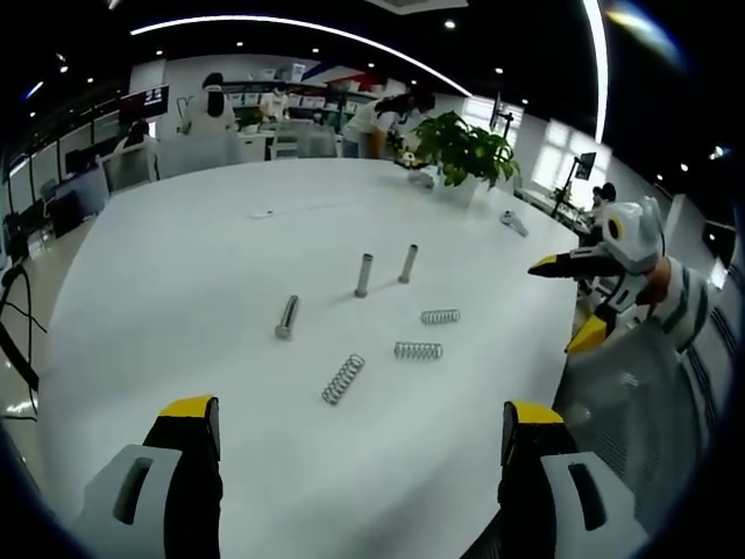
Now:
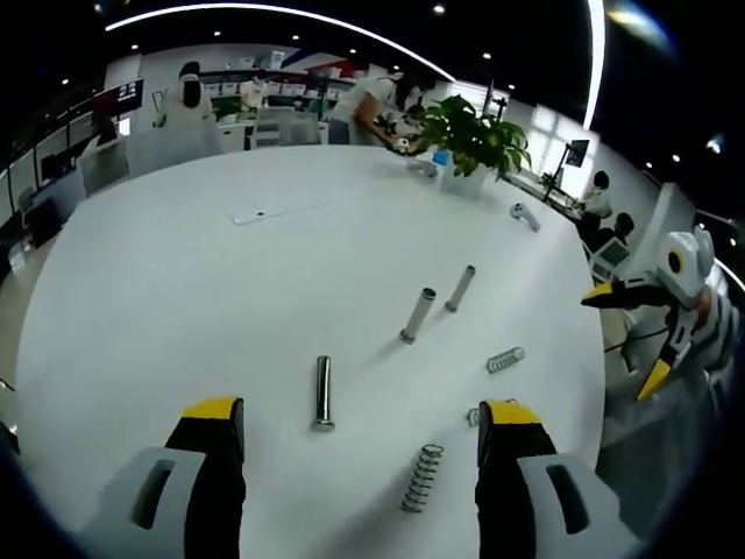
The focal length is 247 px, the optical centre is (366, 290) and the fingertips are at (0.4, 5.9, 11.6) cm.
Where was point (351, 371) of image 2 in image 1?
[313, 309]
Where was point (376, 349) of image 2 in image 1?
[333, 298]
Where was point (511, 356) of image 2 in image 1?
[448, 315]
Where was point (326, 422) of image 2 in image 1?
[287, 329]
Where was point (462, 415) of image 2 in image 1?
[391, 346]
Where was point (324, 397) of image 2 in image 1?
[289, 317]
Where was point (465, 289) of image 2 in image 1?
[411, 263]
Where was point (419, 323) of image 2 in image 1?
[366, 281]
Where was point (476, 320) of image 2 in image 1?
[424, 289]
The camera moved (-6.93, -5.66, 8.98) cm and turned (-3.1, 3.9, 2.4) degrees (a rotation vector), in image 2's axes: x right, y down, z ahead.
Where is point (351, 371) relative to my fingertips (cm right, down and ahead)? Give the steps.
In image 1: (313, 309)
Lens distortion: small
Corrected for the turn = (313, 309) rotated by (3.1, -3.9, -2.4) degrees = (296, 298)
Parallax in y = 298 - 371 = -73 px
Pixels from centre = 298 - 290 = 8 px
Depth = (focal length · move down - pixels from centre · move ahead) / parallax = (247 · (-5.66) - 8 · 8.98) / (-73) = (-1398.02 - 71.84) / (-73) = -1469.86 / (-73) = 20.1 cm
Right of the camera ≈ -1.2 cm
Down from the camera ≈ 6.9 cm
Offset = (right, down, depth) - fingertips = (-1.2, 6.9, 20.1) - (0.4, 5.9, 11.6) = (-1.6, 1.0, 8.5) cm
Would closing now pinch that exact spot? no
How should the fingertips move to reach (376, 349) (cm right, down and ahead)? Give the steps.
In image 1: (333, 298)
Lens distortion: small
Corrected for the turn = (333, 298) rotated by (3.1, -3.9, -2.4) degrees = (316, 286)
Parallax in y = 286 - 349 = -63 px
Pixels from centre = 286 - 290 = -4 px
Depth = (focal length · move down - pixels from centre · move ahead) / parallax = (247 · (-5.66) - (-4) · 8.98) / (-63) = (-1398.02 - (-35.92)) / (-63) = -1362.1 / (-63) = 21.6 cm
Right of the camera = (x - centre x) · depth / focal length = (376 - 366) · 21.6 / 247 = 0.9 cm
Down from the camera = (y - centre y) · depth / focal length = (349 - 290) · 21.6 / 247 = 5.2 cm
Offset = (right, down, depth) - fingertips = (0.9, 5.2, 21.6) - (0.4, 5.9, 11.6) = (0.5, -0.7, 10.0) cm
Would closing now pinch that exact spot? no
